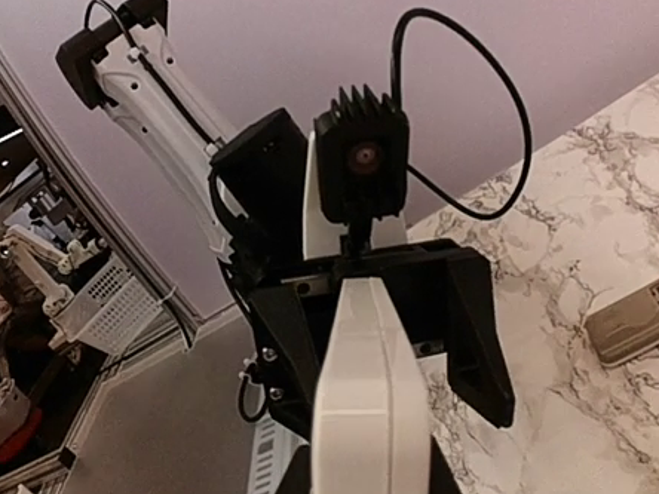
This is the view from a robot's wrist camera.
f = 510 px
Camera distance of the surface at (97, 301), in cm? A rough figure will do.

Depth: 107 centimeters.

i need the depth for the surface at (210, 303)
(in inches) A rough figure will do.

The depth is 32 inches.

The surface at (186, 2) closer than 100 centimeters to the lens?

yes

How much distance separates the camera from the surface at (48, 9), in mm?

The camera is 609 millimeters from the surface at (48, 9).

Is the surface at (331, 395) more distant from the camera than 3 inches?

no

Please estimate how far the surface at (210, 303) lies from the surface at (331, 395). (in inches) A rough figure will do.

roughly 31 inches

